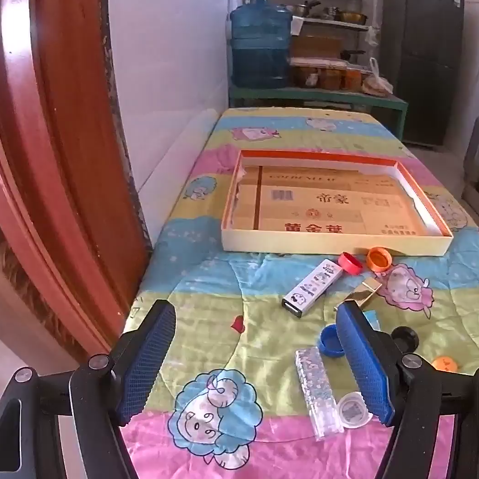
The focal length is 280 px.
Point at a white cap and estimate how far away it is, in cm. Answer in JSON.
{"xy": [353, 409], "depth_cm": 18.9}
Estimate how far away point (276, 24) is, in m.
0.954
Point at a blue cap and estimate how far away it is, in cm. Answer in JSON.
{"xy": [328, 340], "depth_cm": 24.1}
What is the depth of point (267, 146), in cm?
59.5
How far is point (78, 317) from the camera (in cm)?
26.1
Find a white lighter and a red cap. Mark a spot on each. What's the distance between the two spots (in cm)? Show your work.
White lighter: at (312, 288), depth ≈ 28.1 cm
Red cap: at (350, 263), depth ≈ 29.4 cm
Offset across the image ≈ 5.0 cm
Depth offset = 29.4 - 28.1 = 1.3 cm
Total distance = √(offset across the image² + depth offset²) = √(5.0² + 1.3²) = 5.2 cm
